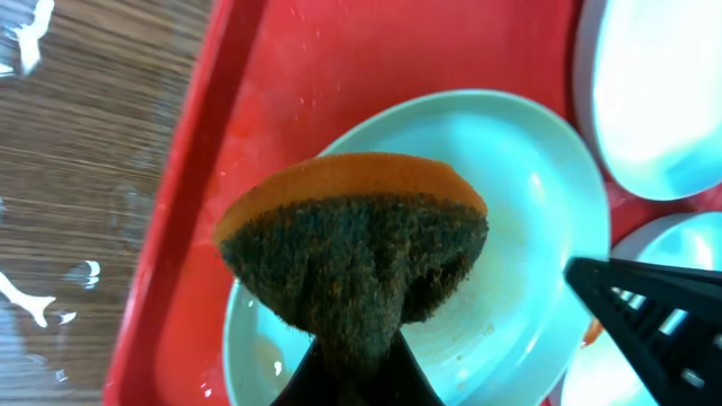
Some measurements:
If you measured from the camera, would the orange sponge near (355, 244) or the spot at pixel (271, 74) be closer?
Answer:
orange sponge near (355, 244)
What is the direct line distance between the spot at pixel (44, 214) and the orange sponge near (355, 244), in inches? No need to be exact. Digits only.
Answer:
4
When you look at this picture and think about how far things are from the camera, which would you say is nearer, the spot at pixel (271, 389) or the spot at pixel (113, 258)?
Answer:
spot at pixel (113, 258)
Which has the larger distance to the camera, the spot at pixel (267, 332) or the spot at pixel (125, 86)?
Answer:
spot at pixel (267, 332)
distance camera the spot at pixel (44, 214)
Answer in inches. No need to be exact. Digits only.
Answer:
4
